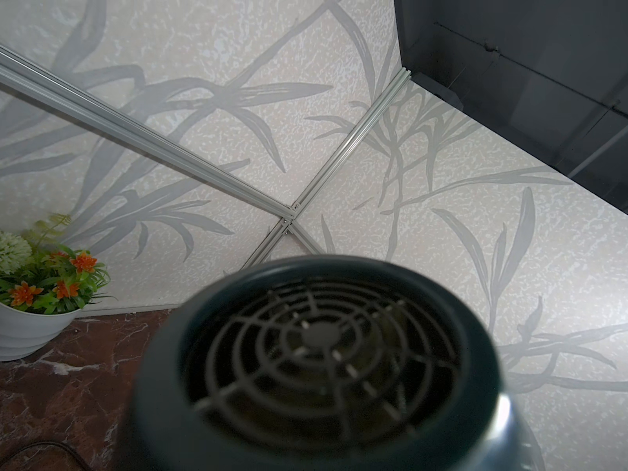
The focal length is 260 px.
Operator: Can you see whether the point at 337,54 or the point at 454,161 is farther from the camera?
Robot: The point at 454,161
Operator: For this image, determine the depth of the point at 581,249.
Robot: About 590 mm
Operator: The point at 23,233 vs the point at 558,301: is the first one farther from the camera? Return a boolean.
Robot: False
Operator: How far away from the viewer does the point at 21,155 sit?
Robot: About 385 mm
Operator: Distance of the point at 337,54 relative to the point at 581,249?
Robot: About 728 mm
